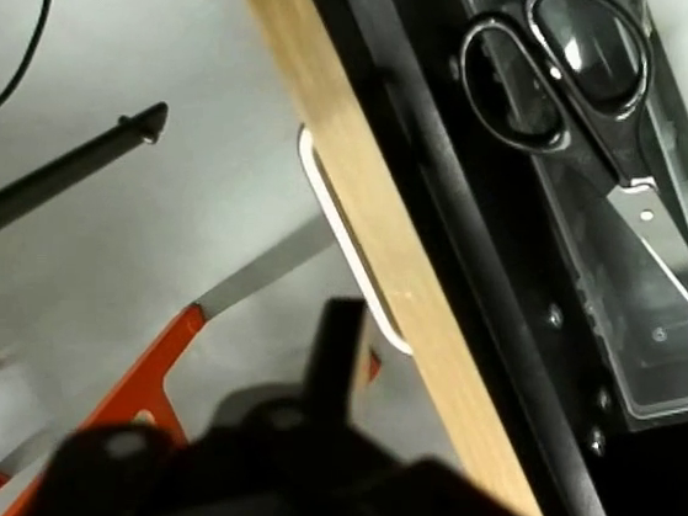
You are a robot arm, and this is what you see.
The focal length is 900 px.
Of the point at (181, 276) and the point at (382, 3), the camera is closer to the point at (382, 3).
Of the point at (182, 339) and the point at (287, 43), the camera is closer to the point at (287, 43).
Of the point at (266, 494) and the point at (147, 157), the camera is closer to the point at (266, 494).
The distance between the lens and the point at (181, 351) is 4.3 feet.
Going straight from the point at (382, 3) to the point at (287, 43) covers 0.1 feet.
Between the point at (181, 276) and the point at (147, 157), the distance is 0.6 feet.
